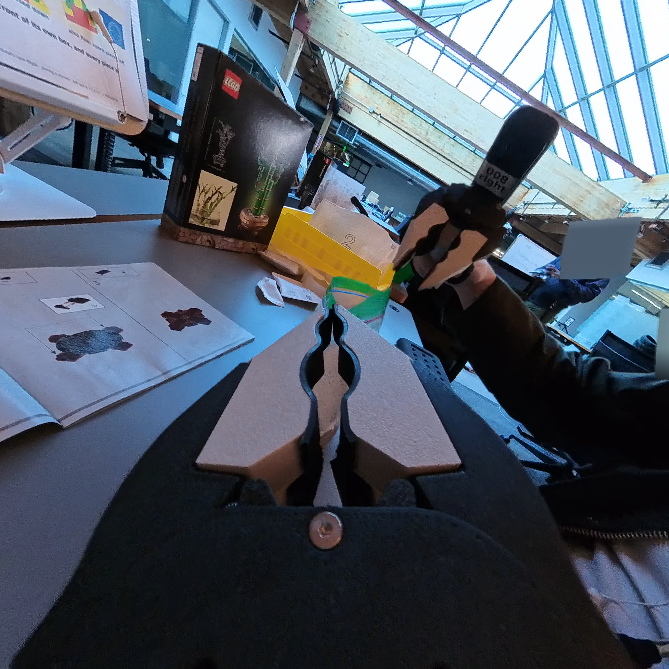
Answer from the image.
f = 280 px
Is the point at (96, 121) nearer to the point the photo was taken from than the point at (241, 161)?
yes
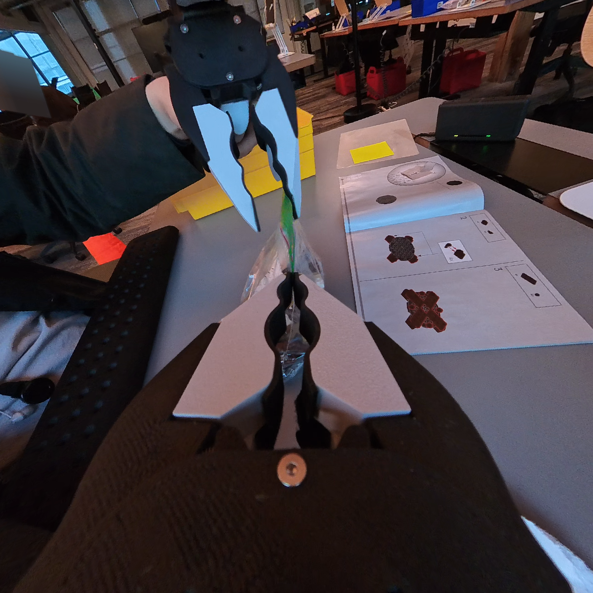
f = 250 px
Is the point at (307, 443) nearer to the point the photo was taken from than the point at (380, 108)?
yes
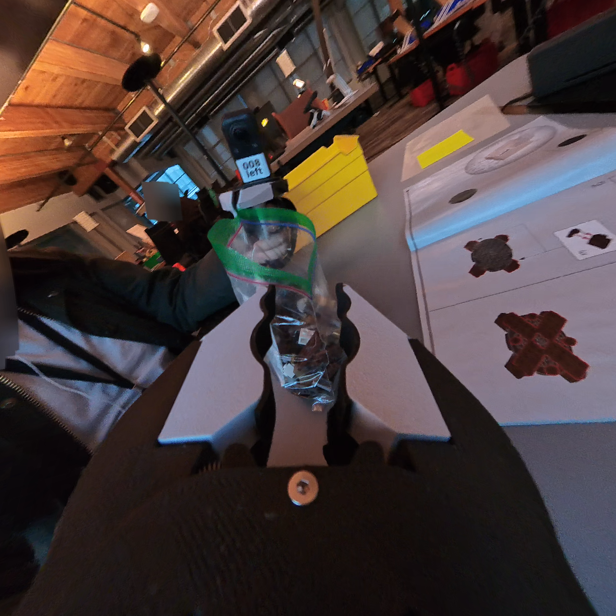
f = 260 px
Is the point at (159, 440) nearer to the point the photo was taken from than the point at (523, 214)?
yes
